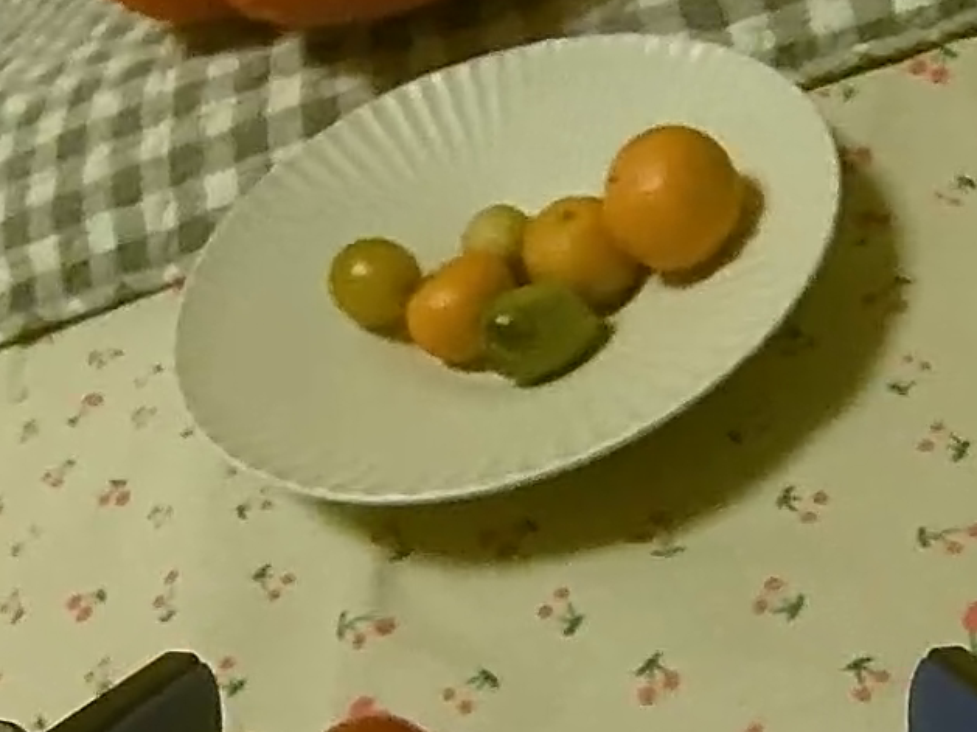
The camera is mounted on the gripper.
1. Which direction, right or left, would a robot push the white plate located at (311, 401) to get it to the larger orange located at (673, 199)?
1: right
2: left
1: right
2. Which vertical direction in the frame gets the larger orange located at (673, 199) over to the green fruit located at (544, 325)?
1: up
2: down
2: down
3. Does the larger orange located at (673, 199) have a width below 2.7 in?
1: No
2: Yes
2: Yes
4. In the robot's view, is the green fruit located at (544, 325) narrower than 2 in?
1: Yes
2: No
1: Yes
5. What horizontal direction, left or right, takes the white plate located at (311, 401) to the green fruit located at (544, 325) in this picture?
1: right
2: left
1: right
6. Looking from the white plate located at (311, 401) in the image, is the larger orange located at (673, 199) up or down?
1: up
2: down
1: up
